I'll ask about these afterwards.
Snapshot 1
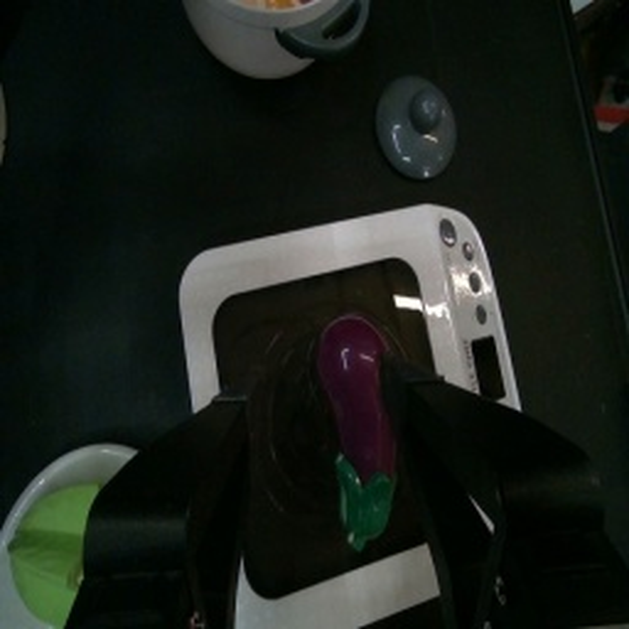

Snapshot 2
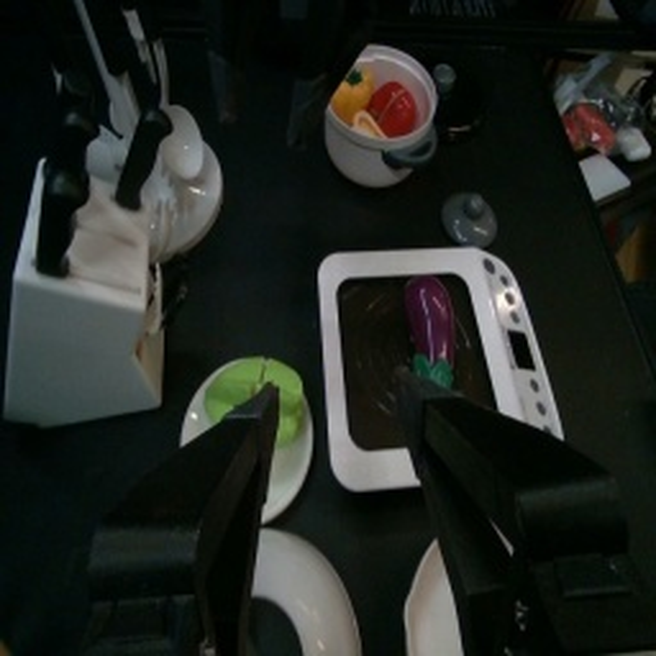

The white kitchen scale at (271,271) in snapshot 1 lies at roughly twenty-one centimetres from the camera.
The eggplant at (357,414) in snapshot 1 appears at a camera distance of seventeen centimetres.
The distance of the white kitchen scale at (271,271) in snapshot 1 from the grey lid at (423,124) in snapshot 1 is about thirteen centimetres.
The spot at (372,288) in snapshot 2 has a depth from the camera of thirty-four centimetres.
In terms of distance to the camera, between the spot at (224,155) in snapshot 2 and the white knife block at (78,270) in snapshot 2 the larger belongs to the spot at (224,155) in snapshot 2.
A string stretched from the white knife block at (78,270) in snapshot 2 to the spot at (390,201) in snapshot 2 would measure thirty centimetres.
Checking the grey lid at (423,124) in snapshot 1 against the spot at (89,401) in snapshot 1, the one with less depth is the spot at (89,401) in snapshot 1.
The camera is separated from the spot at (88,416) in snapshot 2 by twenty-nine centimetres.
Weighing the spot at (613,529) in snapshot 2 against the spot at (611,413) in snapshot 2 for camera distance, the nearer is the spot at (613,529) in snapshot 2.
